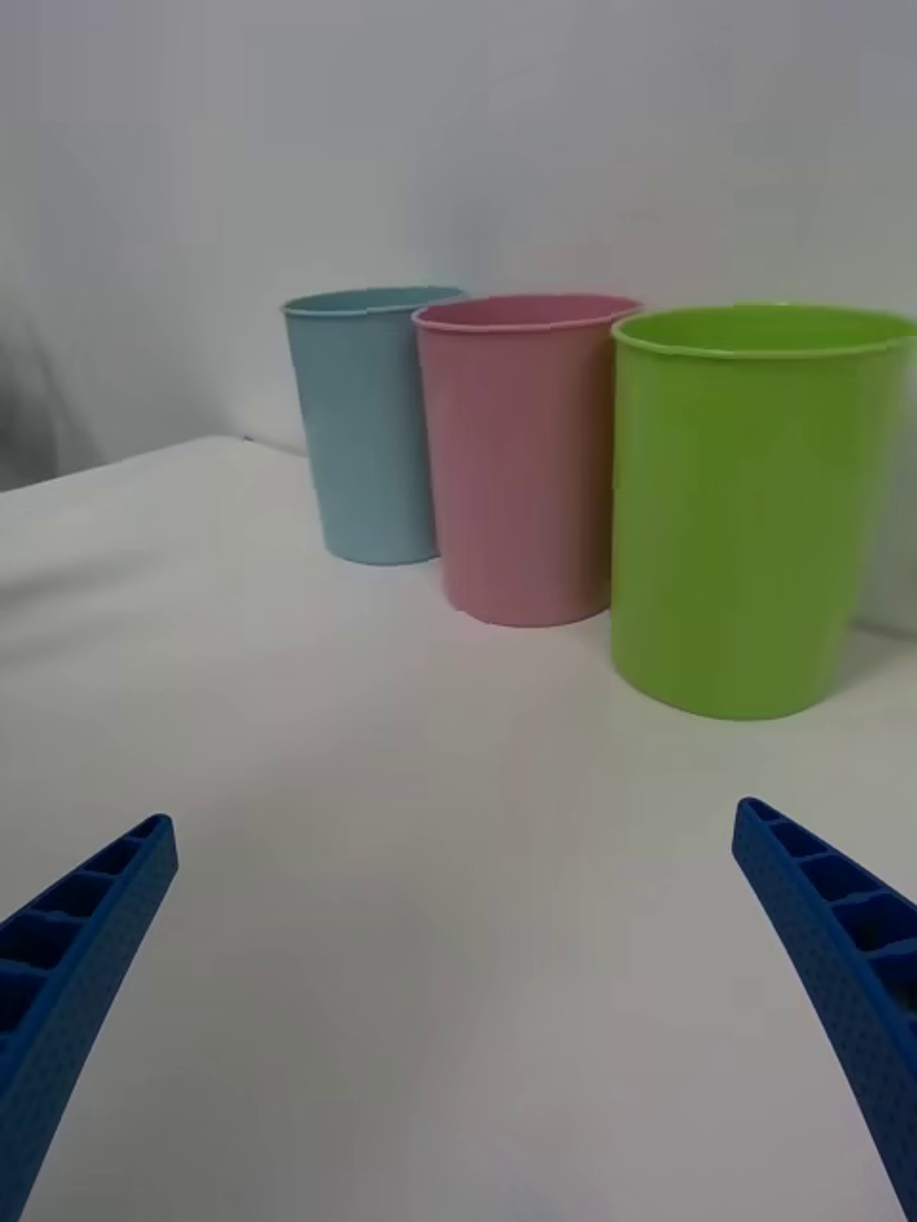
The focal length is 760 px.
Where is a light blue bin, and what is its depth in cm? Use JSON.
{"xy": [373, 430], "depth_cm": 62.1}
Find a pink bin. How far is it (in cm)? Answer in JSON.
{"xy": [522, 468], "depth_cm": 50.9}
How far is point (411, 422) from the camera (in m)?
0.62
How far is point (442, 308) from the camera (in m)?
0.57
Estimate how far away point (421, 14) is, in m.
0.59
